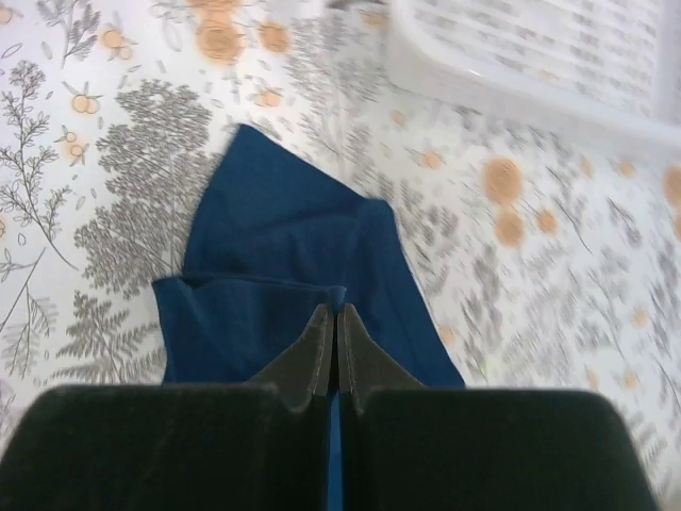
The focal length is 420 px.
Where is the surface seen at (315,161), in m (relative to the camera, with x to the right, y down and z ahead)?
(-0.018, -0.072, 0.303)

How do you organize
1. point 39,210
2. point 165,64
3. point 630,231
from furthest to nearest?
point 630,231 → point 165,64 → point 39,210

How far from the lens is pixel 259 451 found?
35 mm

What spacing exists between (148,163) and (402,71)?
0.20 m

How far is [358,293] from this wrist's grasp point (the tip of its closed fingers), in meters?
0.15

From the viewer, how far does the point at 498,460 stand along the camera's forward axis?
0.03 m

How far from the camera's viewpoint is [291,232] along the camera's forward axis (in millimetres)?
275

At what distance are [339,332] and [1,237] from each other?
245 mm

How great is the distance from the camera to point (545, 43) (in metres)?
0.36

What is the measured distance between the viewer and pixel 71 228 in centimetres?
25.8

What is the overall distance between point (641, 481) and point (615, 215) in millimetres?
423

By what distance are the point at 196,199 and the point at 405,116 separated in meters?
0.17

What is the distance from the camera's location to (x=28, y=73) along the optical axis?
255 mm

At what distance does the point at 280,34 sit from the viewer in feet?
0.98

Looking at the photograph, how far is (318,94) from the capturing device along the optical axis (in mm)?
306

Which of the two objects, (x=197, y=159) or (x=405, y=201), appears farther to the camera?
(x=405, y=201)

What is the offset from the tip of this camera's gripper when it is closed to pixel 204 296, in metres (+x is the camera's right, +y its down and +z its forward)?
(-0.086, 0.004, 0.119)

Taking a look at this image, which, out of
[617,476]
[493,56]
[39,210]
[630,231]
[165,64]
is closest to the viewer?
[617,476]

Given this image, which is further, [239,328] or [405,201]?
[405,201]

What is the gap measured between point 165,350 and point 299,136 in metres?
0.17

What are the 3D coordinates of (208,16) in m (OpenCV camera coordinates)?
(-0.092, -0.169, 0.286)

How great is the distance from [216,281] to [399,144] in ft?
0.56

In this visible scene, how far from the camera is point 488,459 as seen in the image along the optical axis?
0.03m

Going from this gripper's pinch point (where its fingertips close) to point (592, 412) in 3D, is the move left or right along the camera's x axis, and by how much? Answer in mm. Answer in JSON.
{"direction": "right", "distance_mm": 21}

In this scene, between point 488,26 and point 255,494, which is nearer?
point 255,494

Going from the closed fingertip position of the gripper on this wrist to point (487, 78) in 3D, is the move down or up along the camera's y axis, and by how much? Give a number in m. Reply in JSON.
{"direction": "up", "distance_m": 0.116}

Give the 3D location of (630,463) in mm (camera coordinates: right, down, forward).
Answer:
(22, 15, 31)
